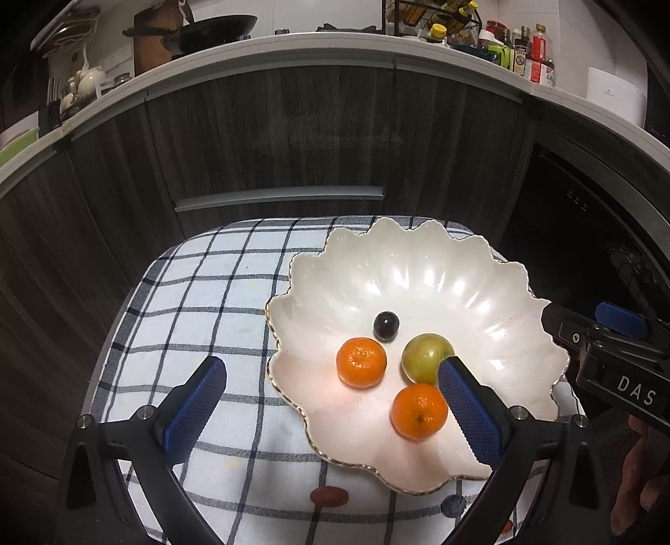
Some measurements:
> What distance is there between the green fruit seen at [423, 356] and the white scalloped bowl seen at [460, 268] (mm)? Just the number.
146
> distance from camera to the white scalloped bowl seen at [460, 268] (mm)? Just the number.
286
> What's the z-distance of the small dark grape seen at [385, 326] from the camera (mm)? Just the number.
245
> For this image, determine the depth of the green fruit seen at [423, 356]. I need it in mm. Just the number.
195
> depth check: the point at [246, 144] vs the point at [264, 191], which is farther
point at [264, 191]
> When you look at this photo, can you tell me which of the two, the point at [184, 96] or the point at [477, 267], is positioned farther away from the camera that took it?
point at [184, 96]
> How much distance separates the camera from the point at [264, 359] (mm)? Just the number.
245
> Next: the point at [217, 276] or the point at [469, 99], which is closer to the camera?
point at [217, 276]
